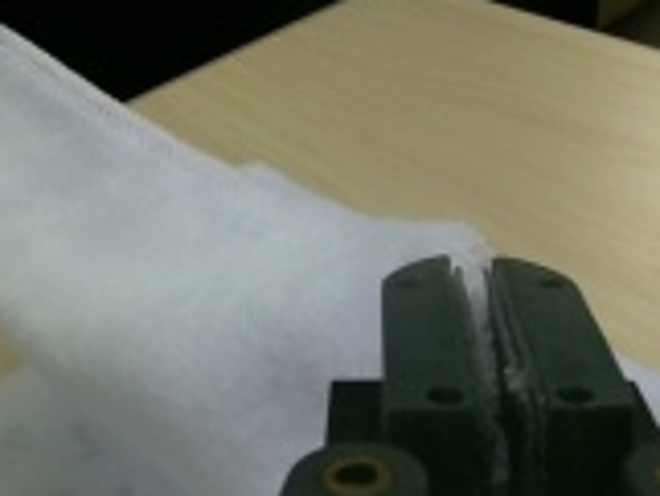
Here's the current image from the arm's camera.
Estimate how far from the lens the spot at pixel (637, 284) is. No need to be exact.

Maybe 40 centimeters.

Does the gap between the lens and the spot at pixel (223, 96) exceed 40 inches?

No.

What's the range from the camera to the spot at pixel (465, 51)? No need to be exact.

I'd say 62 centimeters.

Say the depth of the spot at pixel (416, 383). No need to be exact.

Around 8 centimeters.

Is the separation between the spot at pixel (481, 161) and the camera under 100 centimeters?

Yes.

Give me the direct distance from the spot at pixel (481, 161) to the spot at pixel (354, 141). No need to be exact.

Just about 9 centimeters.

